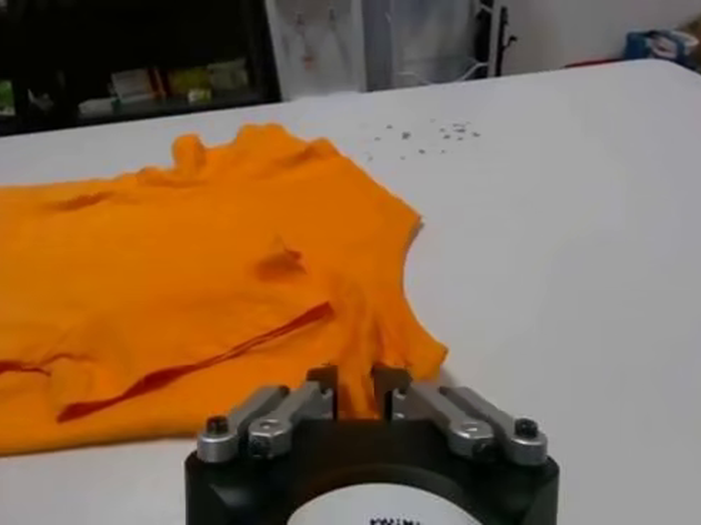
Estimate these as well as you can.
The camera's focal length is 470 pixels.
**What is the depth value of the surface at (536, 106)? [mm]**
505

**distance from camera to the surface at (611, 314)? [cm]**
26

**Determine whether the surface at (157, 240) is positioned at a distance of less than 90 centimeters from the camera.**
yes

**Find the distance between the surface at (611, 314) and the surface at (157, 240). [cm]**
32

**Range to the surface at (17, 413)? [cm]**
24

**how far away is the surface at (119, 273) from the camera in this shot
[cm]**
33

